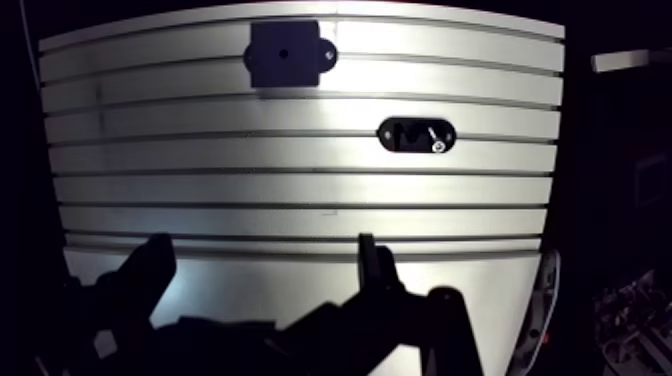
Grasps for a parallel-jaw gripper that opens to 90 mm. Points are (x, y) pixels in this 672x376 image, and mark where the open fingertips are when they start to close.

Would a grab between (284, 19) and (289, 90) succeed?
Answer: Yes

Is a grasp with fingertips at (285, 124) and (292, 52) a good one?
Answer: No

